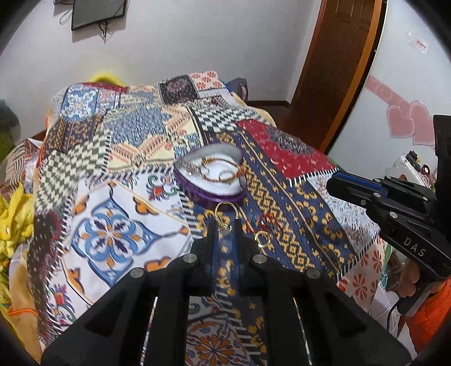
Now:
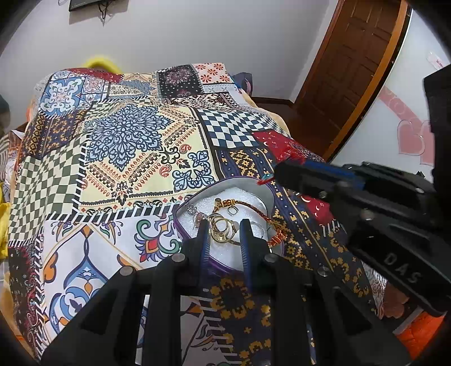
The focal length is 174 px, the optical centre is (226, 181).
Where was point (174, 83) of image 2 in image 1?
[174, 92]
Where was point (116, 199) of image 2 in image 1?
[134, 164]
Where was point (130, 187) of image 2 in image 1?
[144, 157]
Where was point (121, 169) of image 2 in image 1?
[137, 147]
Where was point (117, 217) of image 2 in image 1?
[135, 175]
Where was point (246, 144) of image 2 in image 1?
[229, 128]
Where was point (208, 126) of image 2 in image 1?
[199, 118]
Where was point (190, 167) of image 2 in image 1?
[186, 144]
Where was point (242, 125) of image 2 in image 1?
[228, 117]
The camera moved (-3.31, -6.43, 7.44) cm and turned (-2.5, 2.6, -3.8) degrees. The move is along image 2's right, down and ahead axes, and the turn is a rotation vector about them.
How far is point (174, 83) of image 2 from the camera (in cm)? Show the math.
In image 1: (174, 92)
Lens distortion: too large to triangulate
Depth: about 50.2 cm
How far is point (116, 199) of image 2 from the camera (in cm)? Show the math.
In image 1: (134, 164)
Lens distortion: too large to triangulate
Depth: about 15.5 cm
